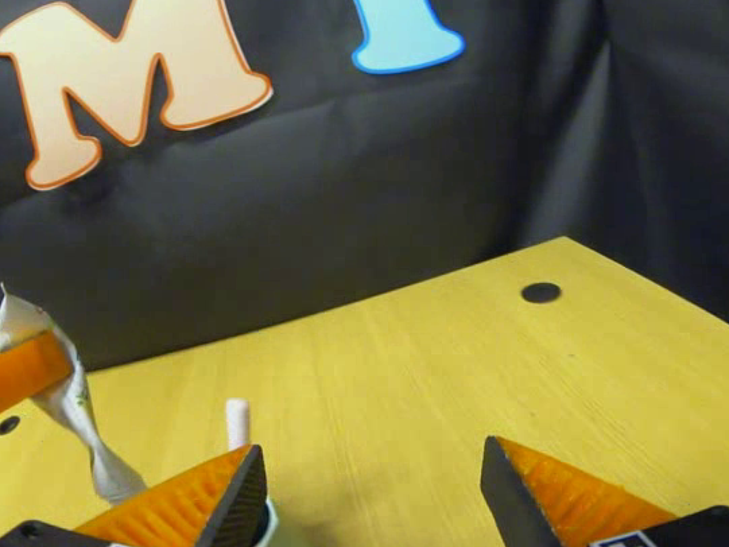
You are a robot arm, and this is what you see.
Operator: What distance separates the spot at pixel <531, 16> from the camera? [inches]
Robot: 20.8 in
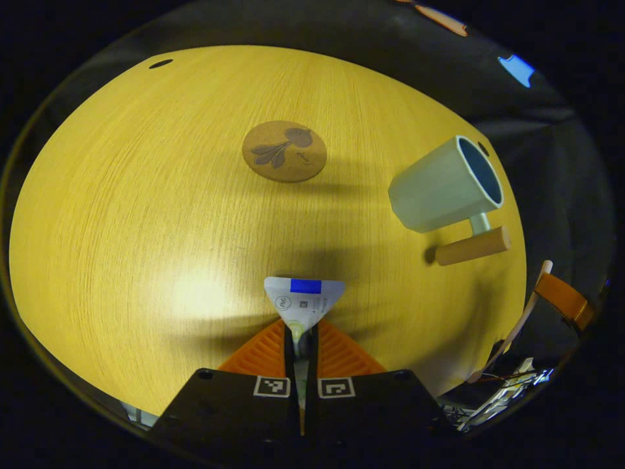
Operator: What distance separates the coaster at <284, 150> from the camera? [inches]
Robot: 7.6 in
